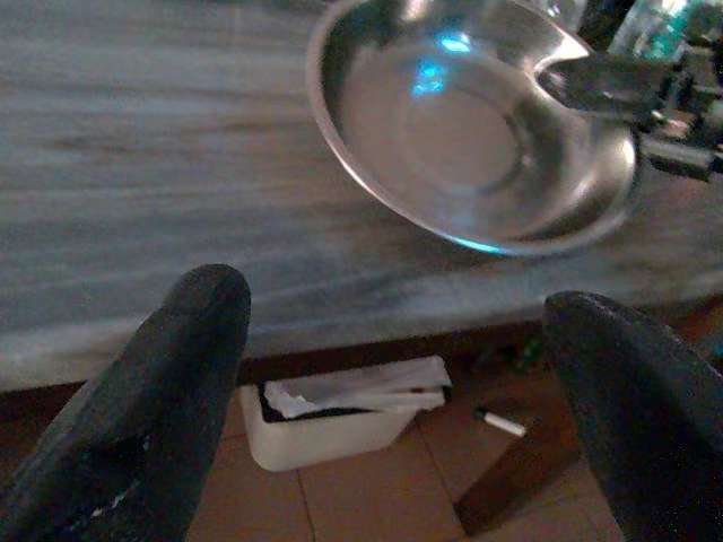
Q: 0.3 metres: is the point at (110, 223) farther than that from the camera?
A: no
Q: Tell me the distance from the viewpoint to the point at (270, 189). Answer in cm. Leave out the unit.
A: 20.4
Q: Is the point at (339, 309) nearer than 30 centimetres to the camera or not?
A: yes
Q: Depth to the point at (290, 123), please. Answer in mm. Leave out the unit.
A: 249
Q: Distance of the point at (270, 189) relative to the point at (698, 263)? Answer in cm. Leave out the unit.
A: 24.4
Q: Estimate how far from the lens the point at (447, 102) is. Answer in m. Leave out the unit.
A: 0.249
